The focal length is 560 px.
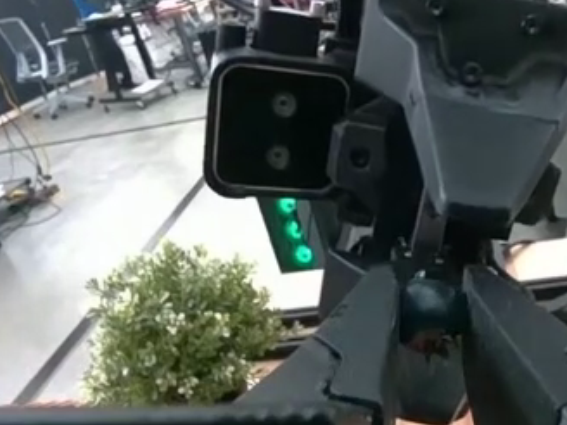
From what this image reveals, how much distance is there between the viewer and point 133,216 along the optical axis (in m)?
3.602

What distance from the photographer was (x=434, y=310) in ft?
0.324

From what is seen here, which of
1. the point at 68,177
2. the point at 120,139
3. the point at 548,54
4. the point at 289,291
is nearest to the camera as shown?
the point at 548,54

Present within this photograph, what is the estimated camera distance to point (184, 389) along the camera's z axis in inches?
19.55

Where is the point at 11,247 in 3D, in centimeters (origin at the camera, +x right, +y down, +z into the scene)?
(-158.8, 20.7, 367.6)

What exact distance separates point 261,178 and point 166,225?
3.235m

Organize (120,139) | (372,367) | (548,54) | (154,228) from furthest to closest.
(120,139) > (154,228) > (548,54) > (372,367)

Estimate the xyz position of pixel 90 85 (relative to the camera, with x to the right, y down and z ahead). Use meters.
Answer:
(-1.913, -1.296, 6.088)

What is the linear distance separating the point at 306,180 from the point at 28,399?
93.32 inches

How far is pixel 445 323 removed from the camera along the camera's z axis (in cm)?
9.8

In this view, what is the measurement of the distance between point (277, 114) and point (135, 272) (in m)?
0.380

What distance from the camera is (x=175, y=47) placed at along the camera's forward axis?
6.003 meters

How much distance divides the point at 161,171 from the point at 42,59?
6.391ft

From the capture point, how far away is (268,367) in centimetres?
69.0

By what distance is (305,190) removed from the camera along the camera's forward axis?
0.202 m

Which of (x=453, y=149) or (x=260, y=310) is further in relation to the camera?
(x=260, y=310)

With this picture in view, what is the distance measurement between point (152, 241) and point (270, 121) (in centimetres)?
311.3

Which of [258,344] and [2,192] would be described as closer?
[258,344]

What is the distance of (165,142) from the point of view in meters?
4.829

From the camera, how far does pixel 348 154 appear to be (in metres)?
0.179

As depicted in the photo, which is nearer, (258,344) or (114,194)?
(258,344)

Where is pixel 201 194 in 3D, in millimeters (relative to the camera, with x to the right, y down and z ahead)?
(-490, -115, 3639)

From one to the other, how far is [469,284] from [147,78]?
20.217 feet
